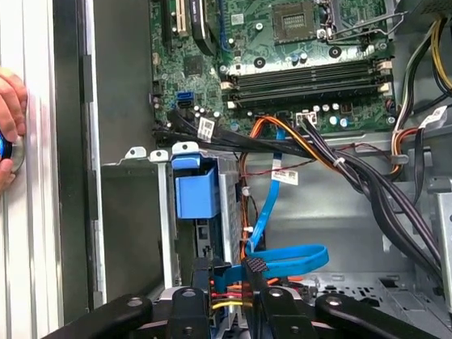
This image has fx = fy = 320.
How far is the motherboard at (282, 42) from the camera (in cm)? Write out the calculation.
Physical size ≈ 24.8 cm
Endpoints: (152, 42), (390, 42)
Apparent size = 390 - 152 = 238 px
Distance = focal length × physical size / apparent size = 320 × 24.8 / 238 = 33.3 cm
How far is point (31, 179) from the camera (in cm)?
41.9
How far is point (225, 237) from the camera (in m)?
0.205
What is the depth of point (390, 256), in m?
0.312
